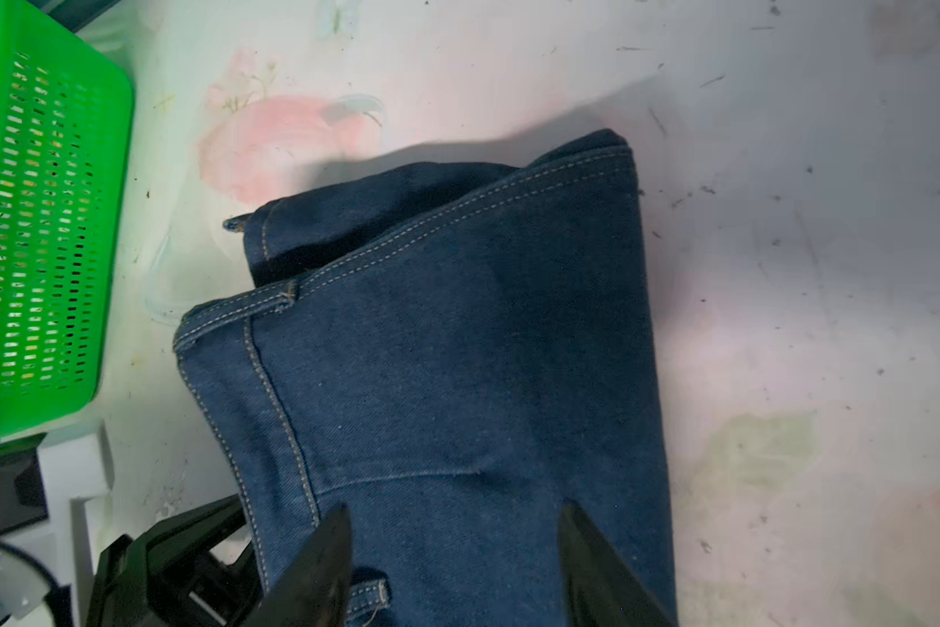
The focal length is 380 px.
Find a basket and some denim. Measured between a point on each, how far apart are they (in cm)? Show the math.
Basket: at (17, 377), depth: about 30.2 cm
Denim: at (422, 379), depth: about 17.4 cm
Difference across the image: about 33.0 cm
Depth difference = 30.2 - 17.4 = 12.8 cm
Total distance = sqrt(difference across the image^2 + depth difference^2) = sqrt(33.0^2 + 12.8^2) = 35.4 cm
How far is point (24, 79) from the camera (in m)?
0.279
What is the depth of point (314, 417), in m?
0.187
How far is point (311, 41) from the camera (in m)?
0.271
